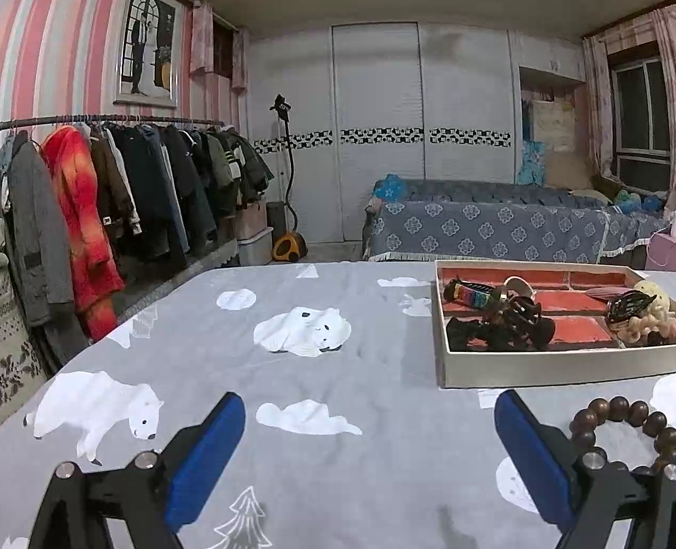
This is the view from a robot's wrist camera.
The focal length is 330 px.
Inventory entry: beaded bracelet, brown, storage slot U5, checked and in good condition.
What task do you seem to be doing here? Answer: Sorting small accessories into a box.
From this vantage point, how far off is the shallow white tray at [569, 368] in metres? A rough figure will do. Answer in a sentence. Answer: The distance between the lens and the shallow white tray at [569, 368] is 0.2 metres.
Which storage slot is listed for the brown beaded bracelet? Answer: The brown beaded bracelet is listed under storage slot U5.
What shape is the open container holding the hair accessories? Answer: Rectangular.
Give me the range from the camera to point [550, 266]. I need it in metres. A rough figure will do. Answer in a sentence. Answer: From the lens, point [550, 266] is about 0.4 metres away.
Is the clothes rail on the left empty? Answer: No, it's full of clothes.
